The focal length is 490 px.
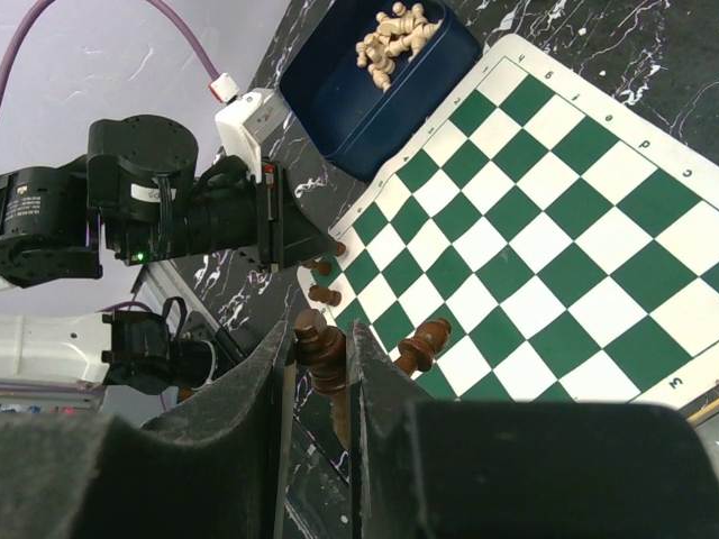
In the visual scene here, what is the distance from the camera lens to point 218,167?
0.411 m

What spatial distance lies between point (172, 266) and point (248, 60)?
1.173 feet

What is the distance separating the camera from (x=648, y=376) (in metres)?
0.313

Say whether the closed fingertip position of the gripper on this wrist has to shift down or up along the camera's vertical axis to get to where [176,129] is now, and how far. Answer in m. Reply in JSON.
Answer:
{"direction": "up", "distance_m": 0.117}

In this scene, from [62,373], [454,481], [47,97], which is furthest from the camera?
[47,97]

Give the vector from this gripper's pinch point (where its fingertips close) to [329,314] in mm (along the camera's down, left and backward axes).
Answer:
(29, 20, -369)

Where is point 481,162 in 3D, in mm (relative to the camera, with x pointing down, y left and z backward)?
(-96, -109, -440)

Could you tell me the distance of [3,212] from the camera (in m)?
0.334

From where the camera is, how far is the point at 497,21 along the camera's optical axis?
18.54 inches

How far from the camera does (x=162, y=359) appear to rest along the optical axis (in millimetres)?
542

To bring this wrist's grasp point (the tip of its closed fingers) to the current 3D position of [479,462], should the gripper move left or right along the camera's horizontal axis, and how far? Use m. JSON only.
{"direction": "right", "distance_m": 0.020}

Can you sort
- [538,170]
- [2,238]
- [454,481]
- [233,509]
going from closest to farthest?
[454,481] → [233,509] → [2,238] → [538,170]

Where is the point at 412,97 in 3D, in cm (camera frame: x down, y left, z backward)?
(-16.7, -5.1, -47.4)

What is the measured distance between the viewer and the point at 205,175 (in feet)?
1.329

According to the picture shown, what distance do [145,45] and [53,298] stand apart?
42.7cm

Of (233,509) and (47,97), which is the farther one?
(47,97)

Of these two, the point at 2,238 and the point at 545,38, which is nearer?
the point at 2,238

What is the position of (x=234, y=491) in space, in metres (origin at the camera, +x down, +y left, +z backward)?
(0.034, 0.019, -0.074)

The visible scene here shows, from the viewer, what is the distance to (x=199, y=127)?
31.27 inches

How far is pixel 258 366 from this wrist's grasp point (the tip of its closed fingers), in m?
0.046

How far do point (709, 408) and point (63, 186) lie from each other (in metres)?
0.451

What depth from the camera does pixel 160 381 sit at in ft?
1.814

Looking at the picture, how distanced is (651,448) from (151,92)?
82.4 centimetres

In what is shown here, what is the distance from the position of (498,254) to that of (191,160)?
0.249 metres

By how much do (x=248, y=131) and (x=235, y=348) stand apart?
320mm

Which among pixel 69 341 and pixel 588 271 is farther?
pixel 69 341

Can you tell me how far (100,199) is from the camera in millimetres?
331
